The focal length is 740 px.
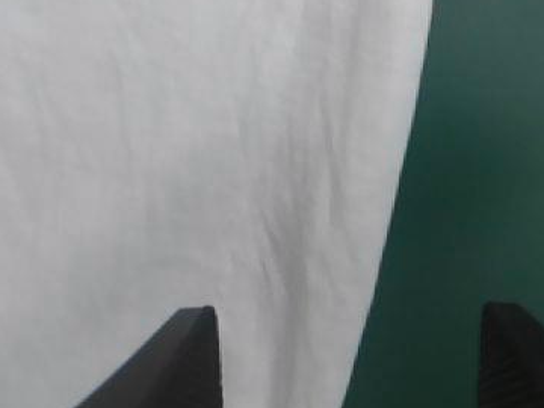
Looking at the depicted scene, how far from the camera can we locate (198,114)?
0.168 metres

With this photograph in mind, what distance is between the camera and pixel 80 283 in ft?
0.594

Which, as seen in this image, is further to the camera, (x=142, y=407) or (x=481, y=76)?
(x=481, y=76)

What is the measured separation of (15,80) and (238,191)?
5.5 cm

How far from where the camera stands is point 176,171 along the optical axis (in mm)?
172

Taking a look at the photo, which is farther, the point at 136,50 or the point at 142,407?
the point at 136,50

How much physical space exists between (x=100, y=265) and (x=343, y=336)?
0.196ft

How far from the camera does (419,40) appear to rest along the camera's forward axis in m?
0.156

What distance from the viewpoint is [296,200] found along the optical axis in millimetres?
171

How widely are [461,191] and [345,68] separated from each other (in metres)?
0.041

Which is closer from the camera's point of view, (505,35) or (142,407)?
(142,407)

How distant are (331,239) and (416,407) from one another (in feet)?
0.166

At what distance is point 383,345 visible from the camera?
184mm

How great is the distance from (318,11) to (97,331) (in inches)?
3.62

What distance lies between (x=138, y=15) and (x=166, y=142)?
1.13 inches

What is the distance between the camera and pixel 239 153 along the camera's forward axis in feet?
0.561

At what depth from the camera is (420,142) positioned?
171 mm

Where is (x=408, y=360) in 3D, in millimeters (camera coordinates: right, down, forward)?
(34, 38, 184)

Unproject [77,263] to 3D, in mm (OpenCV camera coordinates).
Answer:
(-45, 14, 180)

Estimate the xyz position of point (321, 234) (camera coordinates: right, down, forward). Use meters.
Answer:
(0.011, 0.007, 0.171)

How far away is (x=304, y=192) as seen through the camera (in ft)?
0.558
